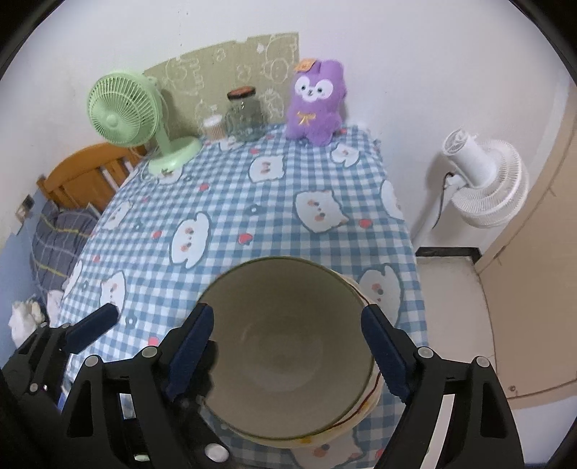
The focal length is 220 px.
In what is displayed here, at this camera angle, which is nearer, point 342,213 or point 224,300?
point 224,300

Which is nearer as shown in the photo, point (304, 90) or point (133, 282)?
point (133, 282)

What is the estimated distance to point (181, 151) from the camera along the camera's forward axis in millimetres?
519

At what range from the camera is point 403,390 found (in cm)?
6.2

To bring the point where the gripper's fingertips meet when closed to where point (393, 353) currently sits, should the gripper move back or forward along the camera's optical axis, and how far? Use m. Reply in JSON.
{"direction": "back", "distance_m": 0.054}

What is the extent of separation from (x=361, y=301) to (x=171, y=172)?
55.0 centimetres

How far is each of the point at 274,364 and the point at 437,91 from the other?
2.391 feet

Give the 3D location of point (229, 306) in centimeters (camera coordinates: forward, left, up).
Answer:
(15.6, 4.3, -4.4)

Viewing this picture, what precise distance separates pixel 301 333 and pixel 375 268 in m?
0.18

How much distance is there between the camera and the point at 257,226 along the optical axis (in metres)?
0.36

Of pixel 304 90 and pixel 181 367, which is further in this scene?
pixel 304 90

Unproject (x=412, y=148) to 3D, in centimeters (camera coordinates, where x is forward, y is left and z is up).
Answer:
(57.8, -40.0, 31.9)

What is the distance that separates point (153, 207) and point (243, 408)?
0.46 m

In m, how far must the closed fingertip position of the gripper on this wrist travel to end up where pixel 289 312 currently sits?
0.04

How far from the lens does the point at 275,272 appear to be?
16.3 cm

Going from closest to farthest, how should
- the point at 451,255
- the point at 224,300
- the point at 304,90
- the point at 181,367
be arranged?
1. the point at 181,367
2. the point at 224,300
3. the point at 304,90
4. the point at 451,255

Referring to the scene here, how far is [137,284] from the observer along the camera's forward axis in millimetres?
317

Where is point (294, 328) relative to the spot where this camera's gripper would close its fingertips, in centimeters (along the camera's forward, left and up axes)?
(3.3, -0.5, -2.6)

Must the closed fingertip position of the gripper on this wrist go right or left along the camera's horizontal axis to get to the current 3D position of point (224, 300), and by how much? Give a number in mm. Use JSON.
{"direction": "left", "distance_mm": 47}

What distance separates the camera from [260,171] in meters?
0.45

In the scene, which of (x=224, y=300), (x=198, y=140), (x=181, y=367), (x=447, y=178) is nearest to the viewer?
(x=181, y=367)

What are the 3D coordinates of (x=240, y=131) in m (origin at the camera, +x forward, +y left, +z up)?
(0.505, 0.118, 0.296)

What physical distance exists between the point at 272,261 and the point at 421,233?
28.16 inches

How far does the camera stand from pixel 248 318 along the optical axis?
163 mm

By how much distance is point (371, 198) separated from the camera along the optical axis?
14.67 inches

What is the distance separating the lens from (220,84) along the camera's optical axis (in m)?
0.47

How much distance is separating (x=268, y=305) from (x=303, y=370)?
0.06m
